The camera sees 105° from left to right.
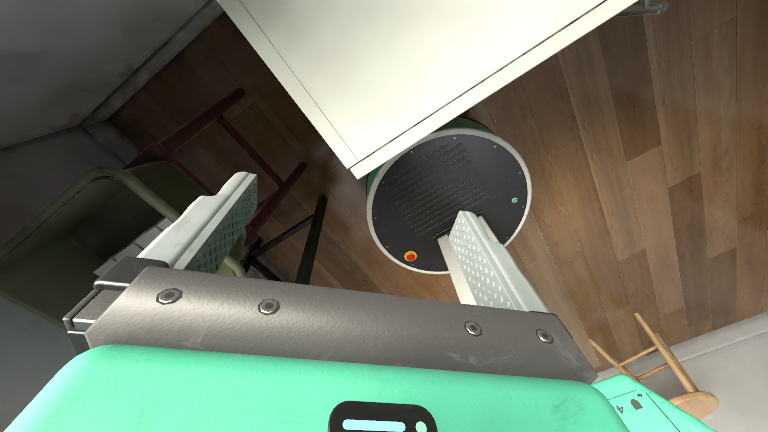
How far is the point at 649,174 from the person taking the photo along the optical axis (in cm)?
131.4

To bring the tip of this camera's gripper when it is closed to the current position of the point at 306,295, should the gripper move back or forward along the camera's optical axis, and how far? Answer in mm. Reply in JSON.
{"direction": "back", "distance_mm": 91}

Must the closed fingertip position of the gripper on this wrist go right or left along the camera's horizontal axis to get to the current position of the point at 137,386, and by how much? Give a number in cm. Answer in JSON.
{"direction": "left", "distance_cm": 2.7}

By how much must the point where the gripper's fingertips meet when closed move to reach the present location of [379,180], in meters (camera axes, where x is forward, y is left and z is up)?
(0.795, 0.002, 0.111)

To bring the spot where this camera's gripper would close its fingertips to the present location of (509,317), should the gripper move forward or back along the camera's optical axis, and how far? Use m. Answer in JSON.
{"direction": "back", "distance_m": 0.081}

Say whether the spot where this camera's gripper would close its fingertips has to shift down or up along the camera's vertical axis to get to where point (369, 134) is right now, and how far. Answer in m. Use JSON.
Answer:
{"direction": "up", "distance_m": 0.092}

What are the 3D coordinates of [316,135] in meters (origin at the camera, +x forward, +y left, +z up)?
(1.141, 0.259, 0.309)

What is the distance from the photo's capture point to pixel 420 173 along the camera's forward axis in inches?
37.58

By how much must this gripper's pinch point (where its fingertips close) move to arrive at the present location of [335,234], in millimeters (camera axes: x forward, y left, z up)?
(1214, 212, -90)

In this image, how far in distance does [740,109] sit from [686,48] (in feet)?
1.328

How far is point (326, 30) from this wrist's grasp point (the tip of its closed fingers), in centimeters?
22.7

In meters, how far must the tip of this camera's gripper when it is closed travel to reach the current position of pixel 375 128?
0.208

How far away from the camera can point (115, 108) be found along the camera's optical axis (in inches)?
40.65

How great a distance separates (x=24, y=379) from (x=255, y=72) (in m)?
0.970

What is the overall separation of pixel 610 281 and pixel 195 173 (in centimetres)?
212.4

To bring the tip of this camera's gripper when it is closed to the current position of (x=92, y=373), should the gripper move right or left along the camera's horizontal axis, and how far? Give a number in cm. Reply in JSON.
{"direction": "left", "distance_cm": 3.4}

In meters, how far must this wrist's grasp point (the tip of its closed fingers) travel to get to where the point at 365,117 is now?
0.207

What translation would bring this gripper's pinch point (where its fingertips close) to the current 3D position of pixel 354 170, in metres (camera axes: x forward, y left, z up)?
(0.210, 0.024, 0.053)

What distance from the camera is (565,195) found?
1343 mm

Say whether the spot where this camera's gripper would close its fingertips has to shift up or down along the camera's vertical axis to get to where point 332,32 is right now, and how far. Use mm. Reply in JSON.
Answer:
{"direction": "up", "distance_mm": 179}
